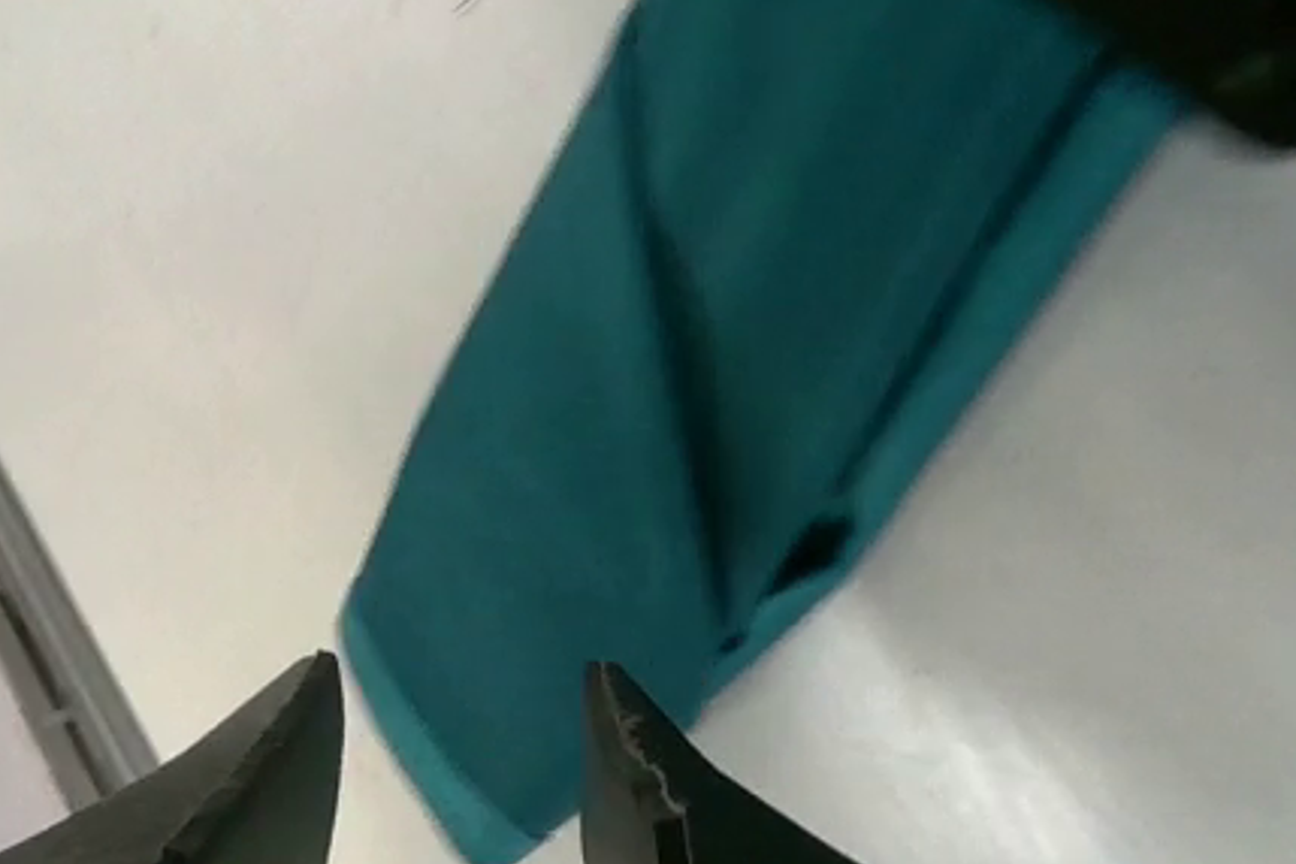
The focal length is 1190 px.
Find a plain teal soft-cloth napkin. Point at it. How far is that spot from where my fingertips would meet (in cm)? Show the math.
Where the fingertips would meet: at (458, 690), depth ≈ 14.9 cm
Plain teal soft-cloth napkin: at (847, 149), depth ≈ 18.9 cm
Forward = object depth - fingertip depth = 18.9 - 14.9 = 4.0 cm
Right of the fingertips ≈ 6.1 cm
Down from the fingertips ≈ -8.2 cm
Straight-line distance = sqrt(forward^2 + right^2 + down^2) = sqrt(4.0^2 + 6.1^2 + (-8.2)^2) = 11.0 cm
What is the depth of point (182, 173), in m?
0.301
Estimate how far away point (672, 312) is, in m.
0.207
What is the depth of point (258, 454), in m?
0.299
